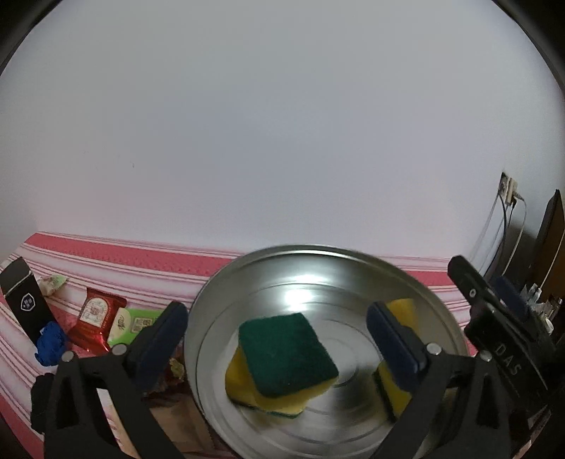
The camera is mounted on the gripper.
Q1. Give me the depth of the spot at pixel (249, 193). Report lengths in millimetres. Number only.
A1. 346

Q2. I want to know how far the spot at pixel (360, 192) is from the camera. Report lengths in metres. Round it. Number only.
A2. 0.36

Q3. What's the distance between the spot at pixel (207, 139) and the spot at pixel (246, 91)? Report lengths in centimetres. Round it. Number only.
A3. 10

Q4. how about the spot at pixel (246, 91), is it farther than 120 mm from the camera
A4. yes

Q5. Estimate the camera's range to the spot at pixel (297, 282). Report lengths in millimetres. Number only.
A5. 279

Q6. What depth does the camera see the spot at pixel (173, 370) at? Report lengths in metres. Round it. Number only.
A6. 0.14

